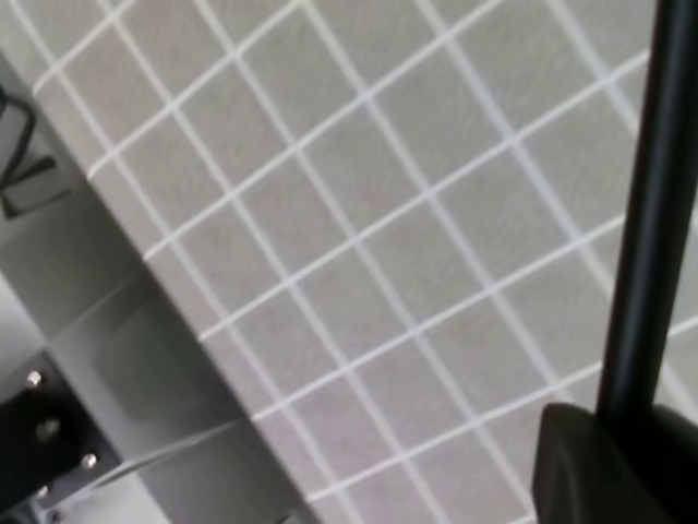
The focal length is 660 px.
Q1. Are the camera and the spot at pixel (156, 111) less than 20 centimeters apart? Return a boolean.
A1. False

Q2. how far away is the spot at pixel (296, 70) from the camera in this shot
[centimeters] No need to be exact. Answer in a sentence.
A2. Looking through the camera, the spot at pixel (296, 70) is about 28 centimeters away.

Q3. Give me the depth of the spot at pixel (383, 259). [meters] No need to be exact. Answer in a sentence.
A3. The spot at pixel (383, 259) lies at roughly 0.29 meters from the camera.

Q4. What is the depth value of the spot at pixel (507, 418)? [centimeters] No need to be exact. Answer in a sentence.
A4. The estimated depth of the spot at pixel (507, 418) from the camera is 29 centimeters.

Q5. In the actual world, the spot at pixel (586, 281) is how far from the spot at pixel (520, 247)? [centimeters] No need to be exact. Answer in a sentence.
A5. The vector from the spot at pixel (586, 281) to the spot at pixel (520, 247) has a length of 3 centimeters.

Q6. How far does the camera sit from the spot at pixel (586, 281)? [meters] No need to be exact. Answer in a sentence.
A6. The spot at pixel (586, 281) appears at a camera distance of 0.27 meters.

